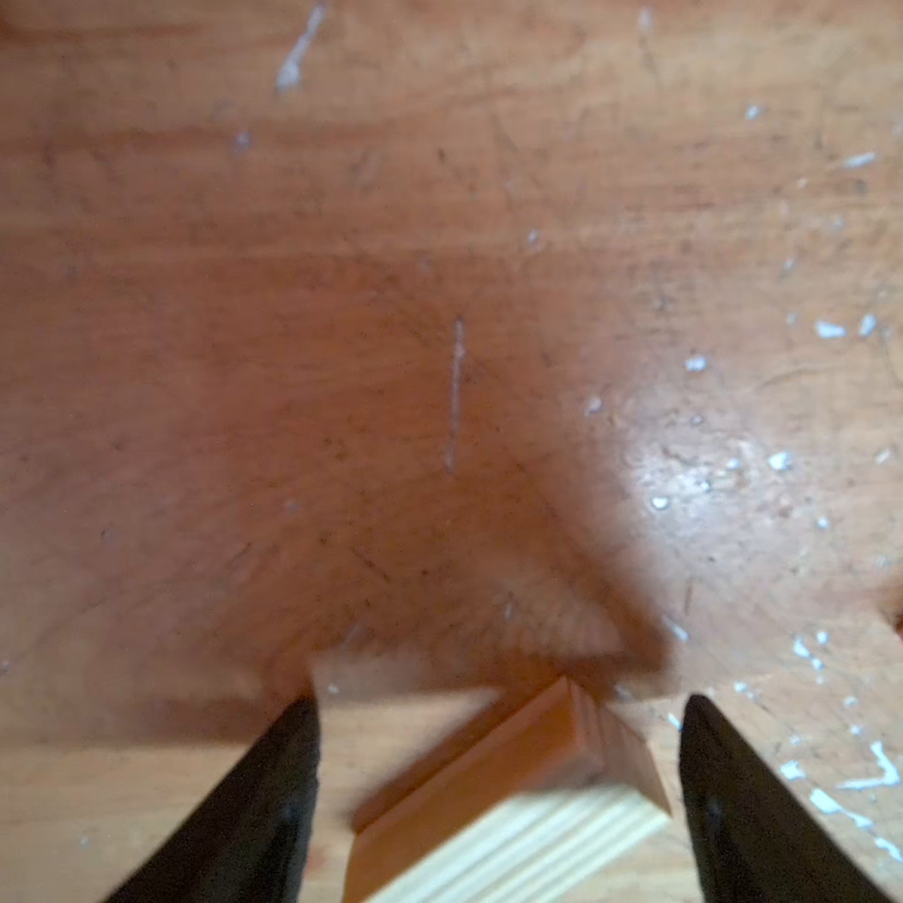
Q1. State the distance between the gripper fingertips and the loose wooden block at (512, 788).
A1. about 1.1 cm

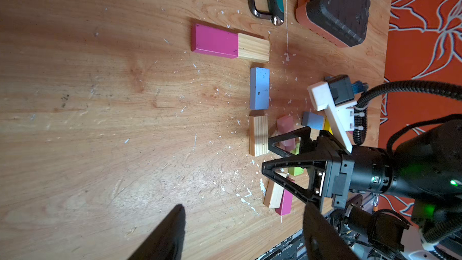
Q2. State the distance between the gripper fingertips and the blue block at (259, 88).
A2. about 19.1 cm

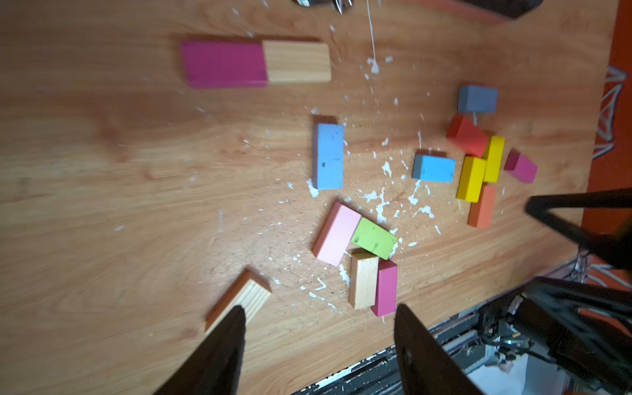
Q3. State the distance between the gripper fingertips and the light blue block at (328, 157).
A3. about 14.9 cm

